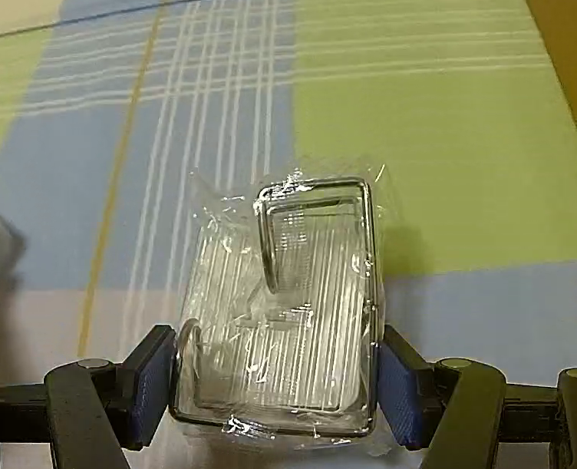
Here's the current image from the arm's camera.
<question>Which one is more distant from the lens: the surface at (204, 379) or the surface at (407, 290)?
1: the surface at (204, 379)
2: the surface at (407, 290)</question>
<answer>2</answer>
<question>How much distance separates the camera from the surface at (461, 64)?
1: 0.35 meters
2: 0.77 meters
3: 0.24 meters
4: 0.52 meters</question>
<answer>3</answer>
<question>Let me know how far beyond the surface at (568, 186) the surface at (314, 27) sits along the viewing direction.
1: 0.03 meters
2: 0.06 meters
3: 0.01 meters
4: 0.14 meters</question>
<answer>2</answer>
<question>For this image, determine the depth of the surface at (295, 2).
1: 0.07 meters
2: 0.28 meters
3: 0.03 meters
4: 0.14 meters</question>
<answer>2</answer>
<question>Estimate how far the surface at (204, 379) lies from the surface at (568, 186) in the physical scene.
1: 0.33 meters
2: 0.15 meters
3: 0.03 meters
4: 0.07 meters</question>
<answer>2</answer>
